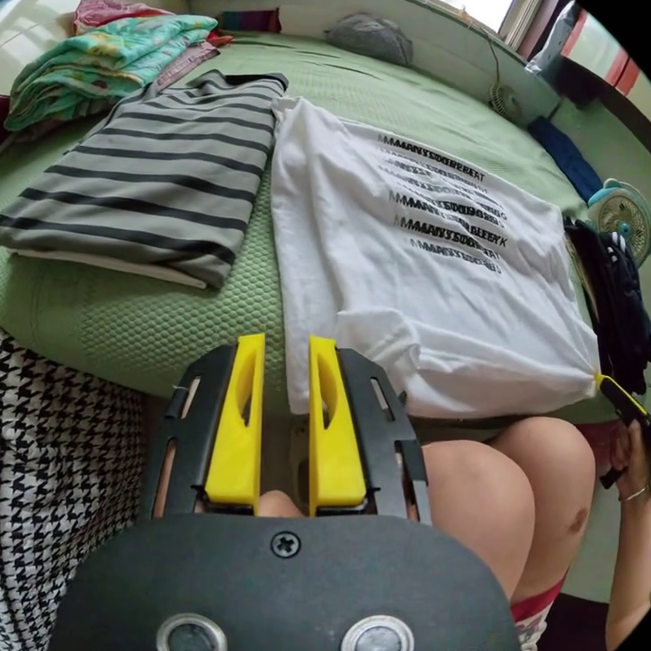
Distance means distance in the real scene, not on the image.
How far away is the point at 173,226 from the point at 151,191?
54mm

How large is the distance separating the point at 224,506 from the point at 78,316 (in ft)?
0.940

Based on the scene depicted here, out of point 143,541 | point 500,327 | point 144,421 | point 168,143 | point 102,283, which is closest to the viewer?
point 143,541

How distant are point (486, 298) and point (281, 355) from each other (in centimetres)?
28.6

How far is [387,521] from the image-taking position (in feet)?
0.160

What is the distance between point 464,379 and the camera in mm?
289

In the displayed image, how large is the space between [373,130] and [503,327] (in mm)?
371

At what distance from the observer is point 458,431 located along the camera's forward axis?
38.6 centimetres

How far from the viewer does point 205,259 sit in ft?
0.734

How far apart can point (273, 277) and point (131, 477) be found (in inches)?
25.53

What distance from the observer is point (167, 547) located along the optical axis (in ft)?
0.113

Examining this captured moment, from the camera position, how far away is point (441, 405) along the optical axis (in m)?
0.283

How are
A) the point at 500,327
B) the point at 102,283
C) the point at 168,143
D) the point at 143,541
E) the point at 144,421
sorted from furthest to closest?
the point at 144,421
the point at 500,327
the point at 168,143
the point at 102,283
the point at 143,541

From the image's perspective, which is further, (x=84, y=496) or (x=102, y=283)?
(x=84, y=496)

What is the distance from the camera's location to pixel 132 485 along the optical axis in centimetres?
45.5

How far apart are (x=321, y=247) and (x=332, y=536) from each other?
0.277 m

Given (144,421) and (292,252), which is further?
(144,421)

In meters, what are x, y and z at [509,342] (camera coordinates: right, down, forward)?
(0.261, 0.017, 0.308)

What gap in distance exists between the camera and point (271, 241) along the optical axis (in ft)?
0.908

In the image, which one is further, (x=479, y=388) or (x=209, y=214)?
(x=479, y=388)

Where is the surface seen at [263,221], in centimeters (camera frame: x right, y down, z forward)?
(-7.0, -12.5, 28.3)

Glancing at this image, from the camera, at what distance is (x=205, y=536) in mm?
39

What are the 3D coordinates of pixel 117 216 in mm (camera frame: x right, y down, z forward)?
(-210, -121, 192)
